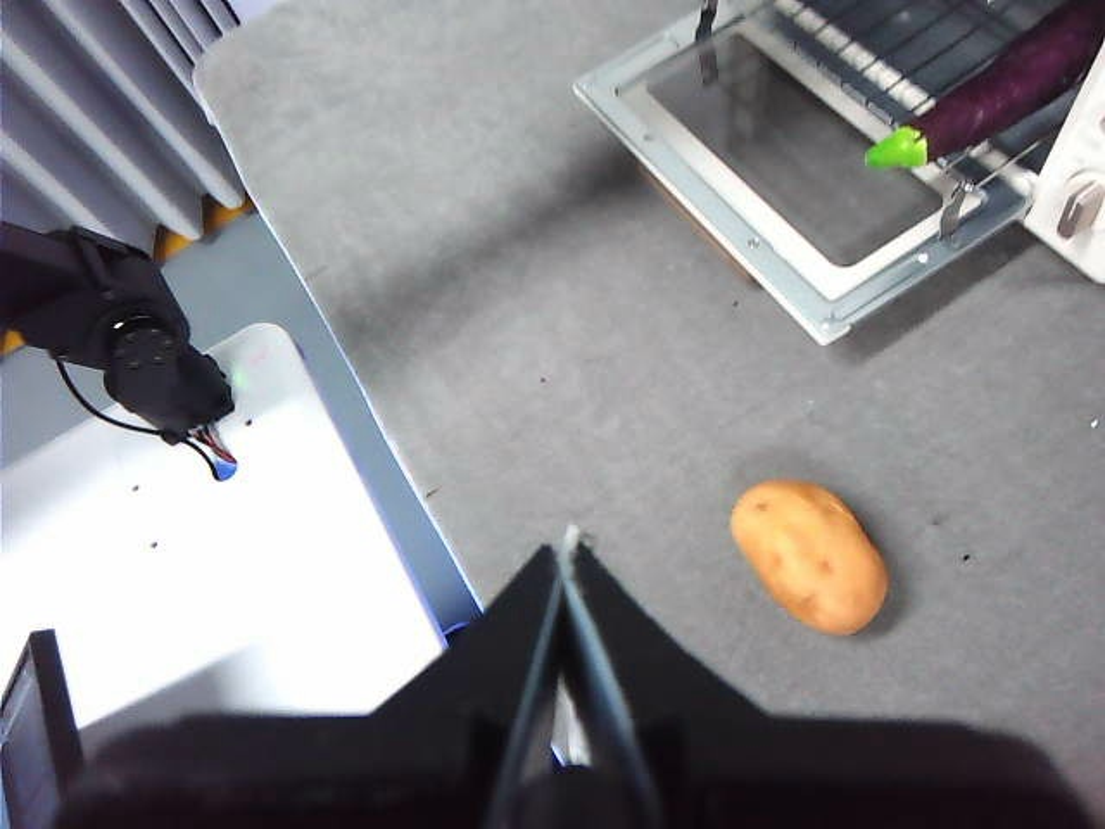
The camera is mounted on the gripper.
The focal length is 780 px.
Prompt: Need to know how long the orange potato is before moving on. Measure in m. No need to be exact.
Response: 0.09m or so.

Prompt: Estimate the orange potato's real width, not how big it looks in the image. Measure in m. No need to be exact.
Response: About 0.06m, judging by the image.

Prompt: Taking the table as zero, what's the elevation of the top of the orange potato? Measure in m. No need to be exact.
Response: Its top is 0.05m up.

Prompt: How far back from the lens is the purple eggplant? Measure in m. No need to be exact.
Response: About 0.43m.

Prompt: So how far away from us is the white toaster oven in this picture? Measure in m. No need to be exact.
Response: 0.61m, roughly.

